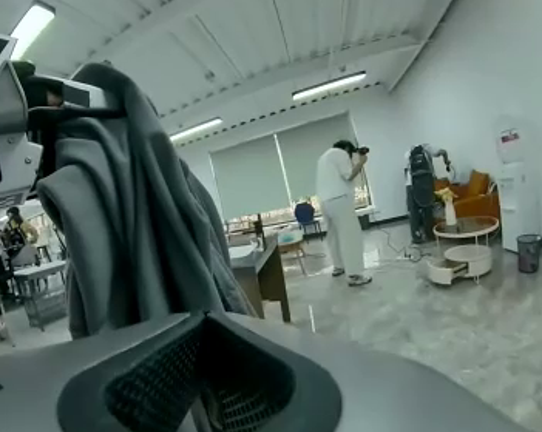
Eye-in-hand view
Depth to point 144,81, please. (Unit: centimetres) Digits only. 241.3
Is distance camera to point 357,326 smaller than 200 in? yep
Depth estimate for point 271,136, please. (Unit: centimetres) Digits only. 483.7
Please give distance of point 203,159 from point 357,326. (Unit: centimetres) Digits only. 451.2
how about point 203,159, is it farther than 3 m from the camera yep
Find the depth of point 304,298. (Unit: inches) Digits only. 94.1
